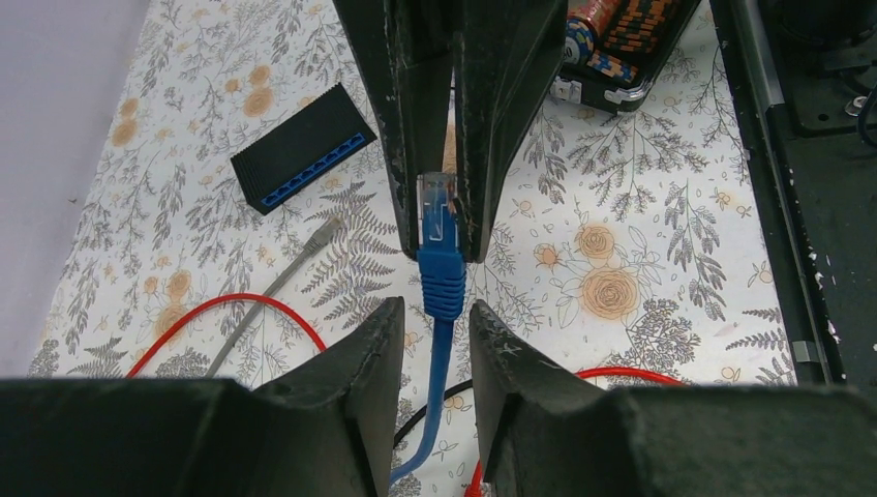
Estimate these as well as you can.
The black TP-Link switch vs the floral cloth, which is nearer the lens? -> the floral cloth
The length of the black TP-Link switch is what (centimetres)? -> 13.6 cm
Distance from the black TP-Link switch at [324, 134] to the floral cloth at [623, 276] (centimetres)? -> 30.2 cm
